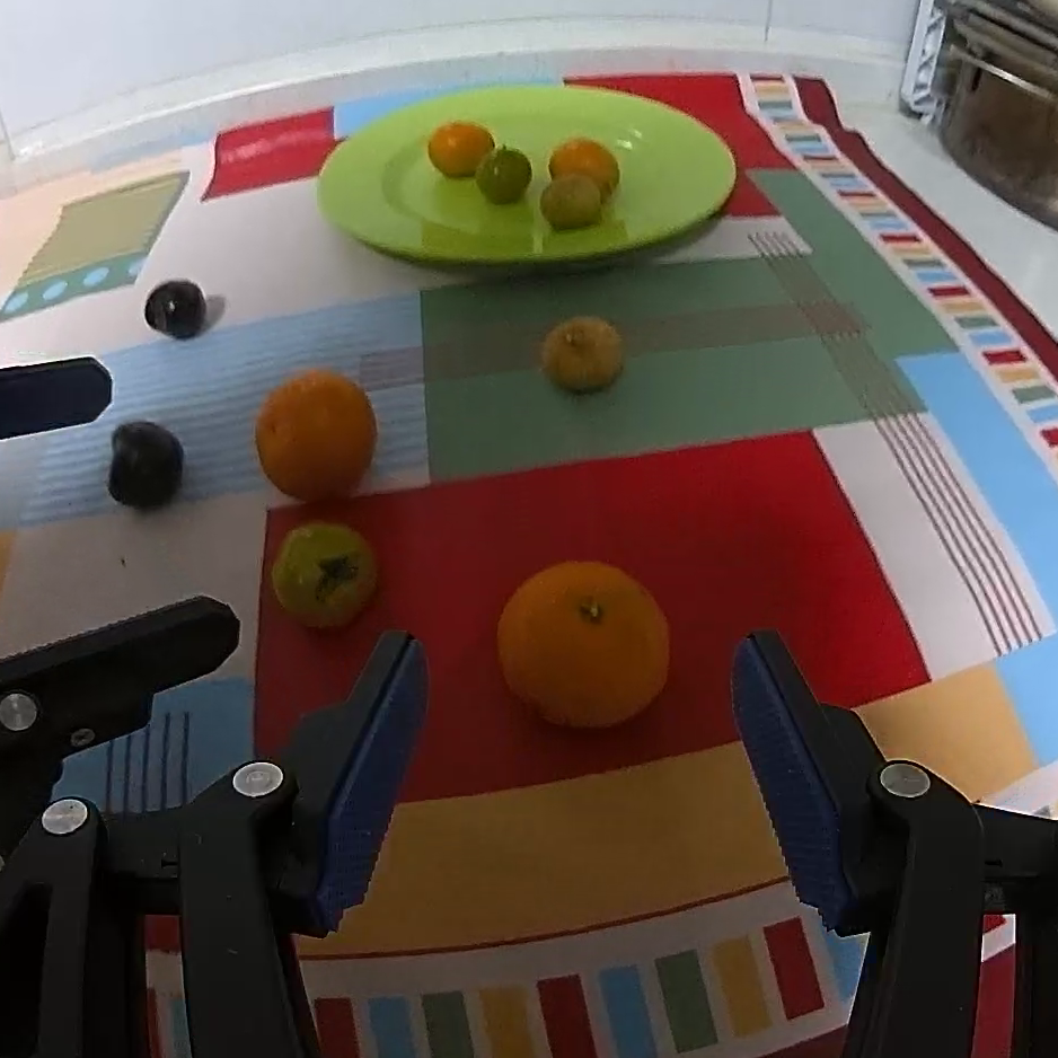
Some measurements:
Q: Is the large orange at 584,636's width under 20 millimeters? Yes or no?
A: No.
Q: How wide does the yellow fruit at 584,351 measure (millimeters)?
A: Roughly 28 millimeters.
